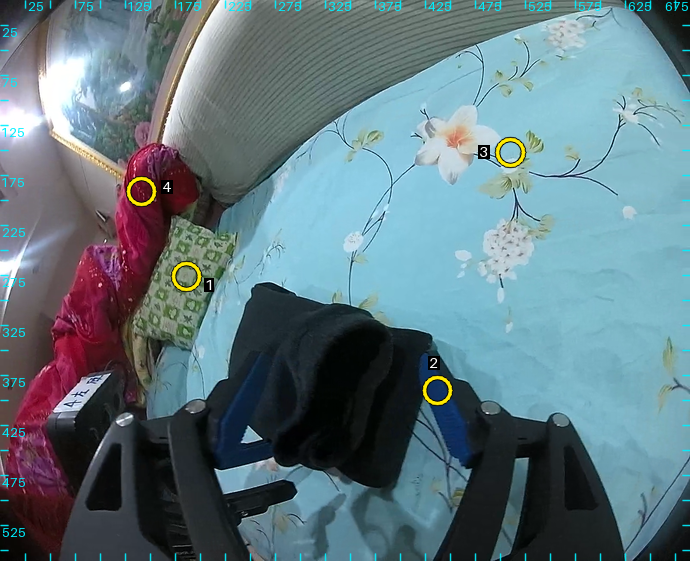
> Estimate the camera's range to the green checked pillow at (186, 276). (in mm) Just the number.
613
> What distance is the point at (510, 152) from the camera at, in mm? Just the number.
188
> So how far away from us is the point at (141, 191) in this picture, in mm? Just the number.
529
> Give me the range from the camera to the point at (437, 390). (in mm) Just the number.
96
